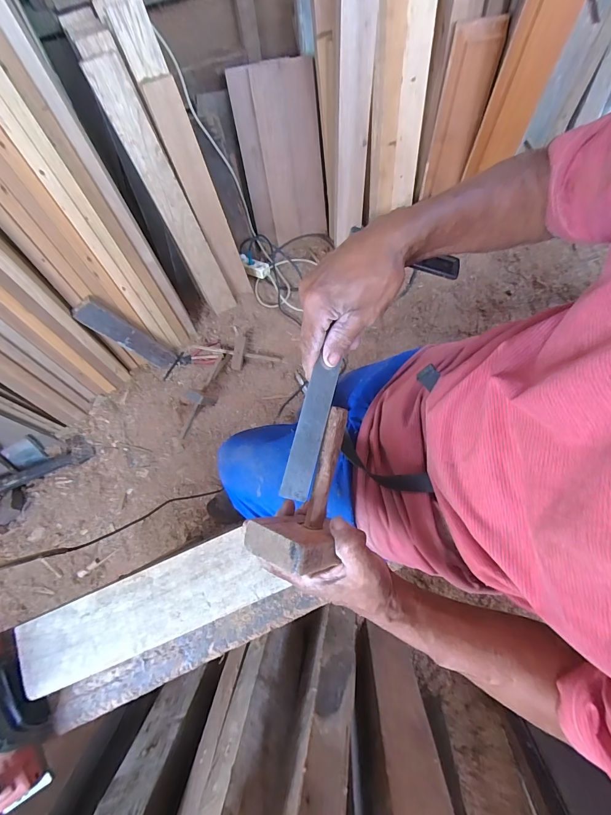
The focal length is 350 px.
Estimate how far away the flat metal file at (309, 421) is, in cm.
34.6
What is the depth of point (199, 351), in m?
1.39
